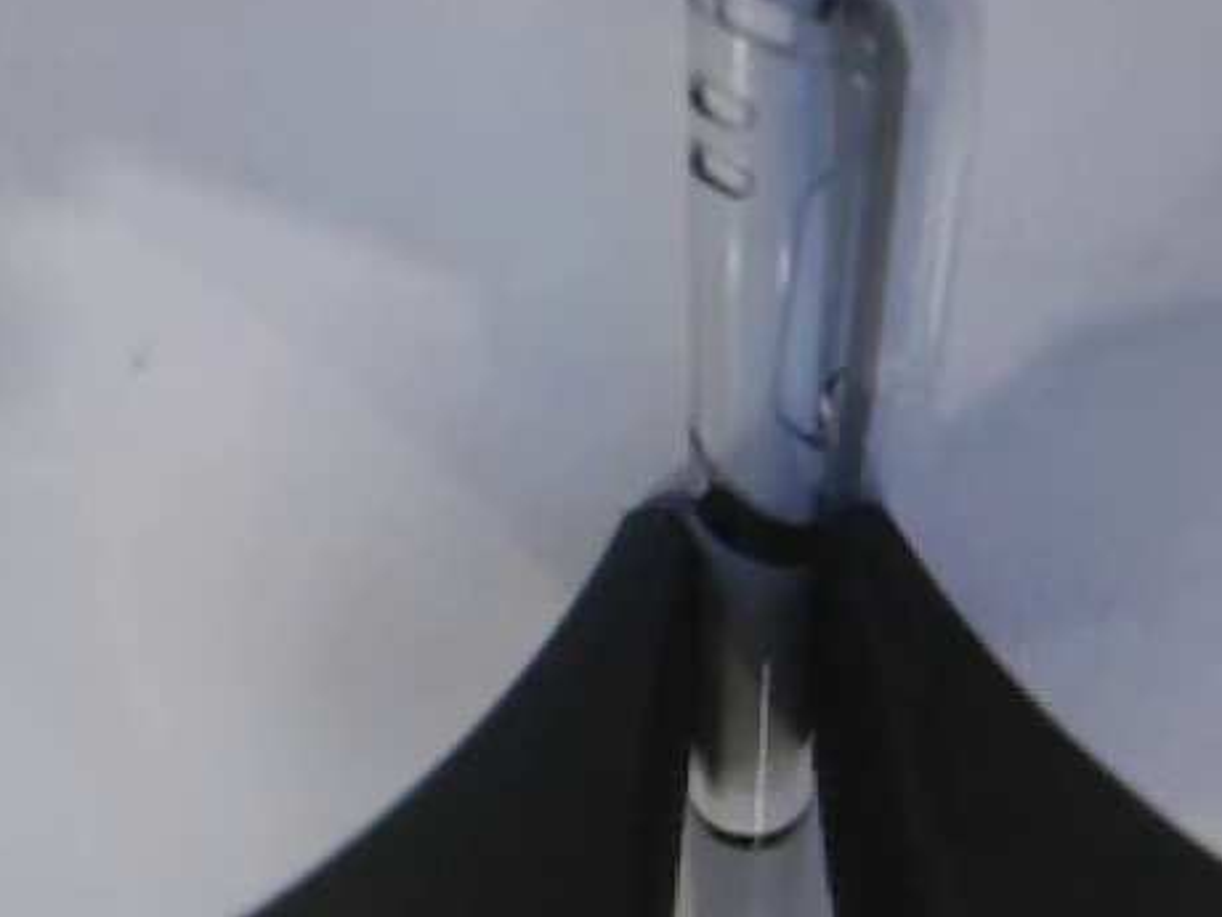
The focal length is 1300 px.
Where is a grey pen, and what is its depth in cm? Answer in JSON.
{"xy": [798, 57], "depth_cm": 9.0}
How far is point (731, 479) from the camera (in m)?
0.104
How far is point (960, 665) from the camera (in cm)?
8.9
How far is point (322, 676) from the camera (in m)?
0.130
